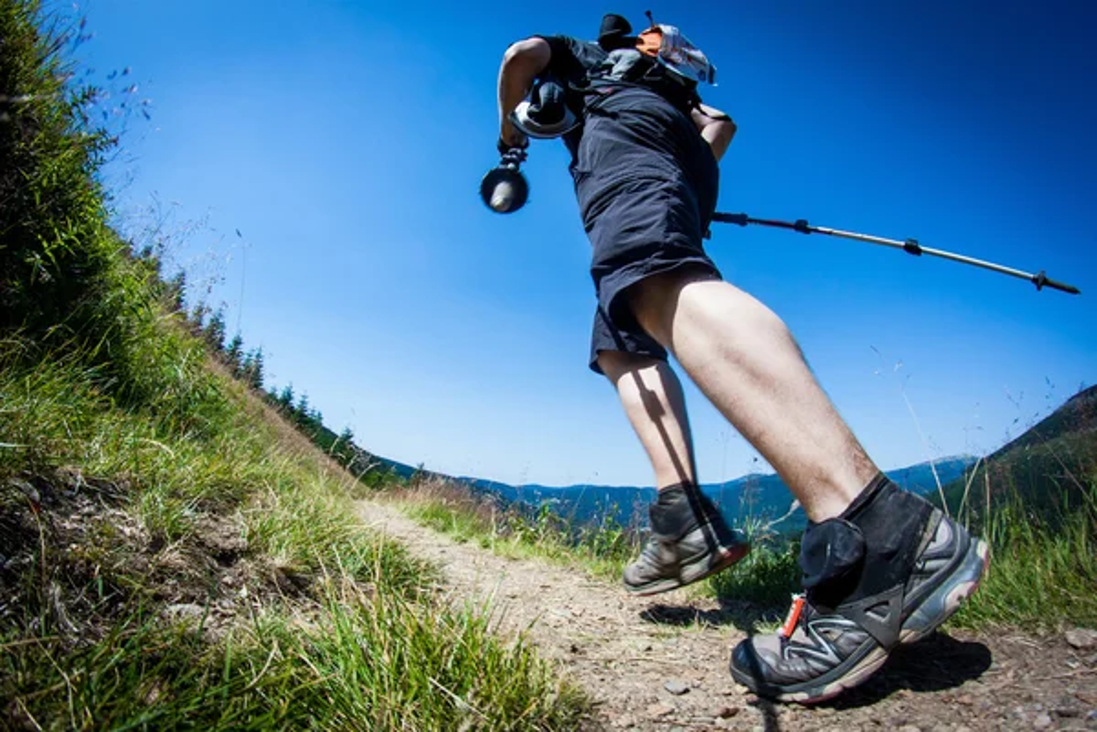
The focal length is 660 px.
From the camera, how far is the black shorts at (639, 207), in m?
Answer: ~1.156 m
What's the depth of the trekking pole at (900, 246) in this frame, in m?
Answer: ~1.695 m
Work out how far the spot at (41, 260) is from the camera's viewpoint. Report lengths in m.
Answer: ~1.997 m
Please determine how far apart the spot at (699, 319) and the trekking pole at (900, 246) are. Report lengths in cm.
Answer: ~95.9 cm
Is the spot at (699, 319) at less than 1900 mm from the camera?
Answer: yes
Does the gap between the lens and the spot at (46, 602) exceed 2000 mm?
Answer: no
